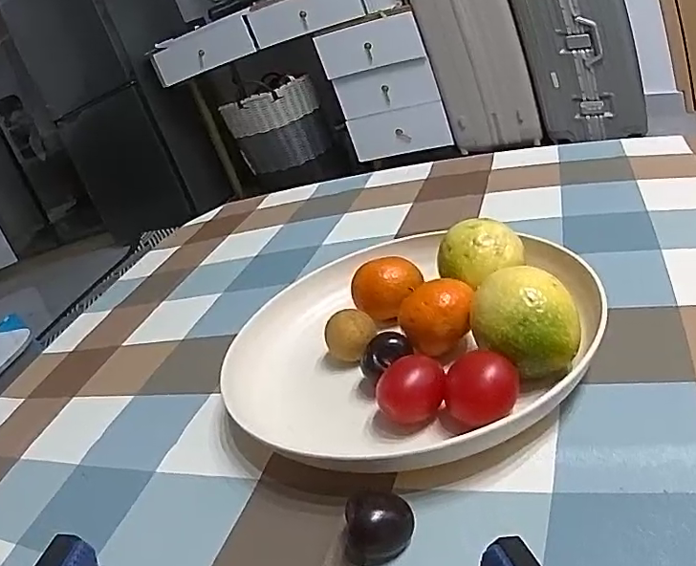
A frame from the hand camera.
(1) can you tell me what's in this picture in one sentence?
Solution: an oval plate of mixed fruit sits on a table with one dark round fruit beside it, and there are drawers, a basket and suitcases in the background.
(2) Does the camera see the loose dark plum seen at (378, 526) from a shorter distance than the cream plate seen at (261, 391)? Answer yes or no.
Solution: yes
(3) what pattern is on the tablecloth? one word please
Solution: checkered
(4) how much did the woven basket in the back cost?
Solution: i can't tell what the basket cost from a photo.
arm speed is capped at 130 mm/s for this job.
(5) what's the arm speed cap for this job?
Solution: the arm speed is capped at 130 mm/s.
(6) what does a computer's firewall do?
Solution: it filters network traffic to block connections that aren't allowed.
